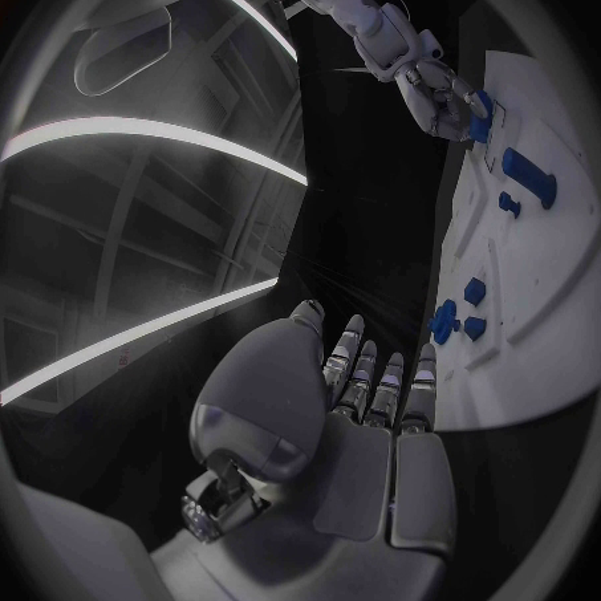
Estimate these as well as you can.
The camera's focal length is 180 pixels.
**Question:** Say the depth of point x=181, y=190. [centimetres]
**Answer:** 167.3 centimetres from the camera.

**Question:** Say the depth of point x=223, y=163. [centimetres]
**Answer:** 193.0 centimetres from the camera.

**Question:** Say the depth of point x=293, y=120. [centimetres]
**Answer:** 229.9 centimetres from the camera.

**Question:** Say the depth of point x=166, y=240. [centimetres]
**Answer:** 173.8 centimetres from the camera.

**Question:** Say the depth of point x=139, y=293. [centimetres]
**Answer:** 166.2 centimetres from the camera.

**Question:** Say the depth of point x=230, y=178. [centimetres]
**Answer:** 207.1 centimetres from the camera.

